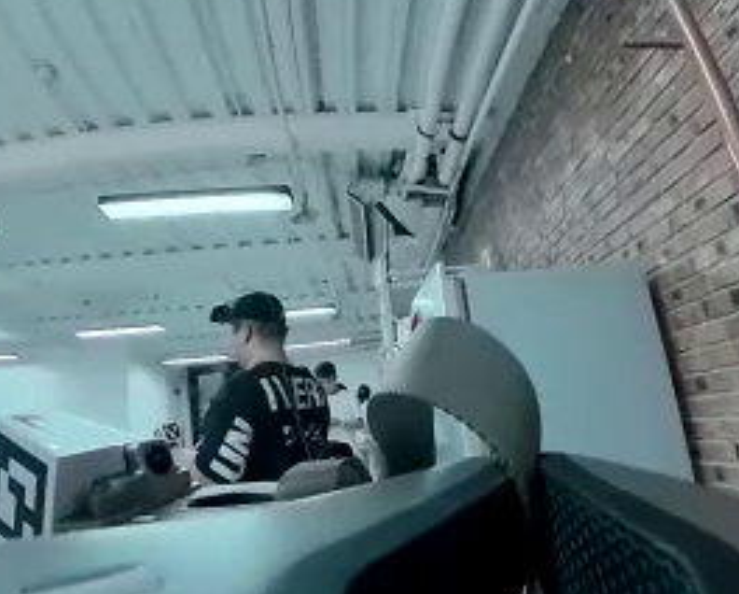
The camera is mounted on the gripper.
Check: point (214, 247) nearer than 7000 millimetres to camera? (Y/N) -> Y
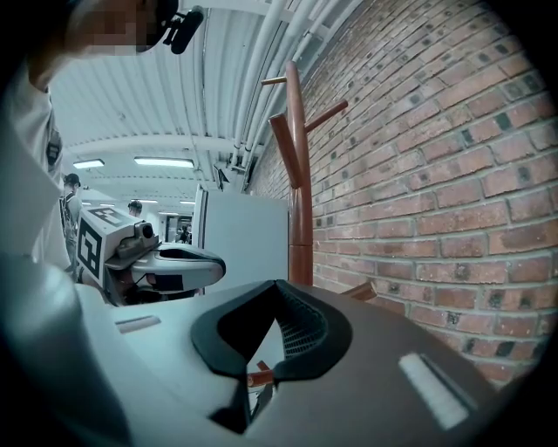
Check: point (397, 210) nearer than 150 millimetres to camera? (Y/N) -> N
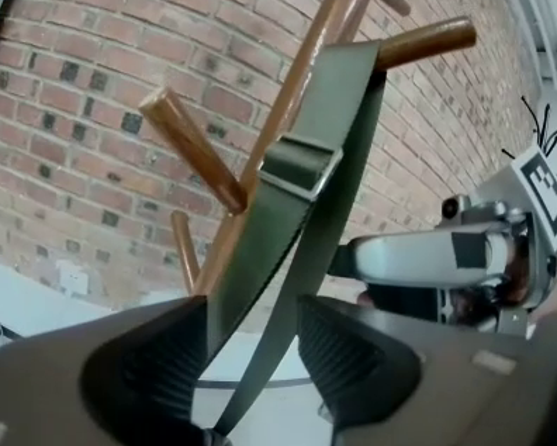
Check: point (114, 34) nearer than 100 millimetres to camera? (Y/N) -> N
